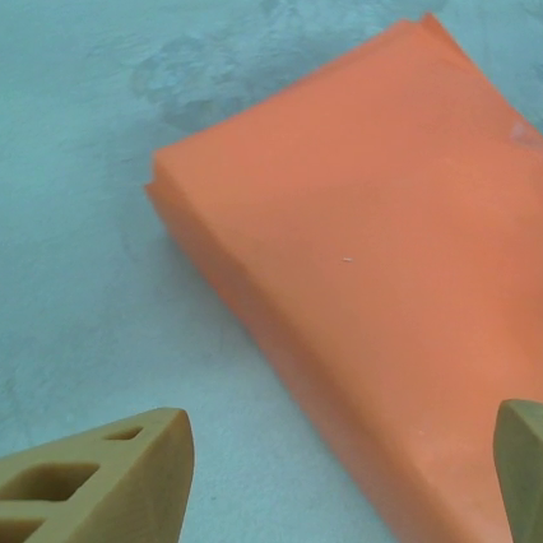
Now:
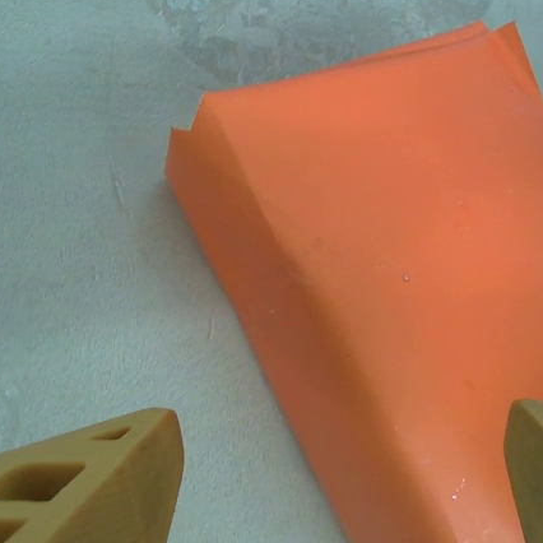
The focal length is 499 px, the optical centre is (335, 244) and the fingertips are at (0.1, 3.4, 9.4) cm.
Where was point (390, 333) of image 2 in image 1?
[336, 309]
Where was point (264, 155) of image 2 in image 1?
[206, 187]
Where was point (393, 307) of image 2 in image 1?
[336, 287]
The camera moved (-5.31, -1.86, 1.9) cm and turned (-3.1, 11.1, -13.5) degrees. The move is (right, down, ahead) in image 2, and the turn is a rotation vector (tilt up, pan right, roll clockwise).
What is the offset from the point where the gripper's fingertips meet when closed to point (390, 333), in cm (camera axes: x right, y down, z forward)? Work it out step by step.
Match in image 1: (336, 309)
Lens distortion: small
Without the rotation = (336, 309) rotated by (3.1, -11.1, 13.5) degrees = (227, 270)
Parallax in x = 227 − 390 = -163 px
Pixels from centre = 227 − 335 = -108 px
Depth = (focal length × move right − pixels from centre × move ahead) / parallax = (499 × (-5.31) − (-108) × 1.9) / (-163) = (-2649.69 − (-205.2)) / (-163) = -2444.49 / (-163) = 15.0 cm
Right of the camera = (x − centre x) × depth / focal length = (390 − 335) × 15.0 / 499 = 1.7 cm
Down from the camera = (y − centre y) × depth / focal length = (333 − 244) × 15.0 / 499 = 2.7 cm
From the fingertips = (right, down, depth) − fingertips = (1.7, 2.7, 15.0) − (0.1, 3.4, 9.4) = (1.6, -0.7, 5.6) cm
Is that point where the fingertips would close? no
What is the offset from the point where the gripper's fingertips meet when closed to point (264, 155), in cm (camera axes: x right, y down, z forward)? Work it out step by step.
Match in image 1: (206, 187)
Lens distortion: small
Without the rotation = (206, 187) rotated by (3.1, -11.1, 13.5) degrees = (117, 112)
Parallax in x = 117 − 264 = -147 px
Pixels from centre = 117 − 335 = -218 px
Depth = (focal length × move right − pixels from centre × move ahead) / parallax = (499 × (-5.31) − (-218) × 1.9) / (-147) = (-2649.69 − (-414.2)) / (-147) = -2235.49 / (-147) = 15.2 cm
Right of the camera = (x − centre x) × depth / focal length = (264 − 335) × 15.2 / 499 = -2.2 cm
Down from the camera = (y − centre y) × depth / focal length = (155 − 244) × 15.2 / 499 = -2.7 cm
From the fingertips = (right, down, depth) − fingertips = (-2.2, -2.7, 15.2) − (0.1, 3.4, 9.4) = (-2.3, -6.1, 5.8) cm
Is that point where the fingertips would close? no
